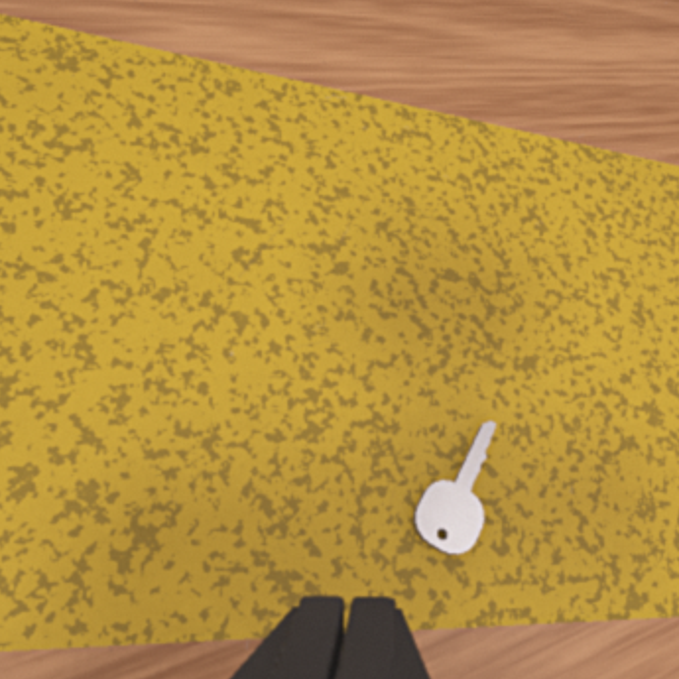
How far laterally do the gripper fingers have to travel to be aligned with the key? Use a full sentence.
The lateral shift required before the jaws line up with the key is 2.5 cm to the right.
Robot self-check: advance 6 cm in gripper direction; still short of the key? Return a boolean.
true
